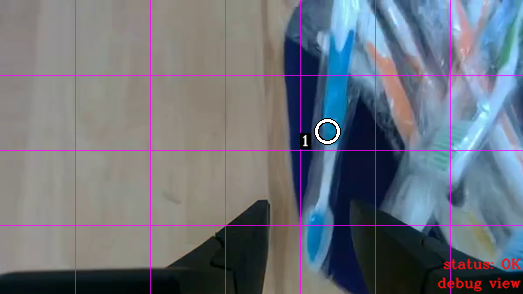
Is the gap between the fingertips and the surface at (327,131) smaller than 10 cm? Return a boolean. True
